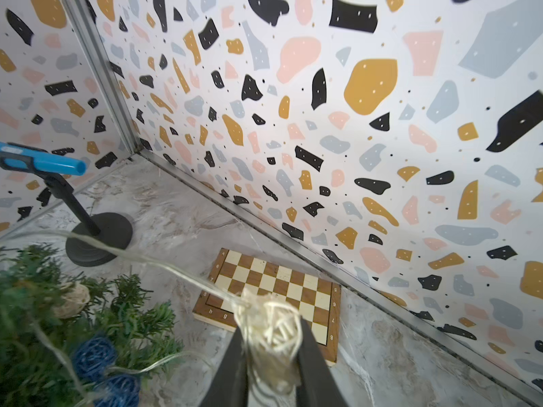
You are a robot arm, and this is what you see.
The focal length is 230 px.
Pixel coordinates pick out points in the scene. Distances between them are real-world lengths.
Between point (509,233) and point (342,376), what's the distance? approximately 301 mm
For point (267,191) and point (289,108), how much farther from the camera is the first? approximately 144 mm
camera to point (491,212) distance pls approximately 282 mm
How far back from the lens is point (214,329)? approximately 390 mm
quick check: point (509,233) or point (189,160) closer to cam? point (509,233)
I need to know: is point (342,376) over 600 mm from the camera? no
How far from point (214,329) is point (491,212)? approximately 430 mm
